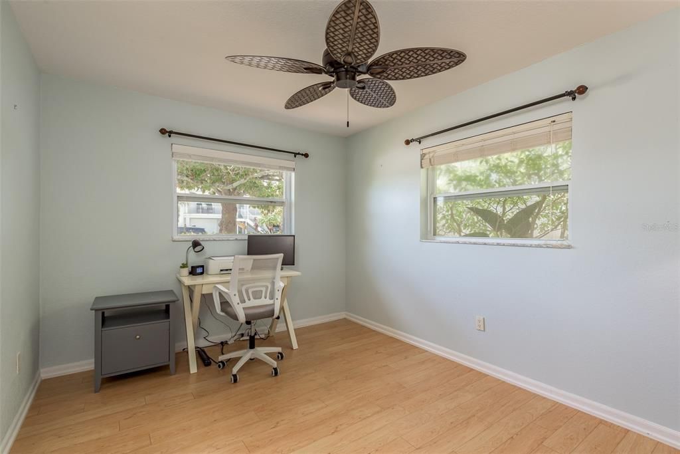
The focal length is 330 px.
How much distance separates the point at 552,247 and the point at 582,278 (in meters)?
0.26

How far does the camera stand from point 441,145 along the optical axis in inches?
121

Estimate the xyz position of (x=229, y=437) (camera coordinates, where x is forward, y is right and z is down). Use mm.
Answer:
(1860, -630, 1199)

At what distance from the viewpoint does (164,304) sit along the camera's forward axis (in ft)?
8.70

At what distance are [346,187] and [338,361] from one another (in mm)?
2214

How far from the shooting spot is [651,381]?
6.14 feet

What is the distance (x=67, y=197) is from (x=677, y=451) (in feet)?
14.3

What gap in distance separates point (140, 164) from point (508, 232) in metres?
3.26

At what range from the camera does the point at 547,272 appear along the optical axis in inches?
91.5

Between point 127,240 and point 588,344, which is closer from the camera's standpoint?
point 588,344

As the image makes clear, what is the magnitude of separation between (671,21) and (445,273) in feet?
7.10

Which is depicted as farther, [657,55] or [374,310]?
[374,310]

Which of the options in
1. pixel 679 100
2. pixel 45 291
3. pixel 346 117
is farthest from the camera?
pixel 346 117

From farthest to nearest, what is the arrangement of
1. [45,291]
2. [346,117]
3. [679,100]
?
[346,117] → [45,291] → [679,100]

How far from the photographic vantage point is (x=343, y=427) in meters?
1.97

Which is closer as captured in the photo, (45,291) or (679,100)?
(679,100)

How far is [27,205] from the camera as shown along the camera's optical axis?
2.15 metres

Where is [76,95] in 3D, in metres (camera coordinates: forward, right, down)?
(2.68, -2.17, -1.08)

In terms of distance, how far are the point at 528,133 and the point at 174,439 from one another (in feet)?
10.1

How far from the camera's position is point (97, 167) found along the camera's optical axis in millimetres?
2768

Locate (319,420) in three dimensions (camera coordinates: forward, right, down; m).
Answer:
(2.04, -0.13, 1.20)

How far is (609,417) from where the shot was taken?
2.01 m

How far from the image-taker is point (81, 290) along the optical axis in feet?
8.86
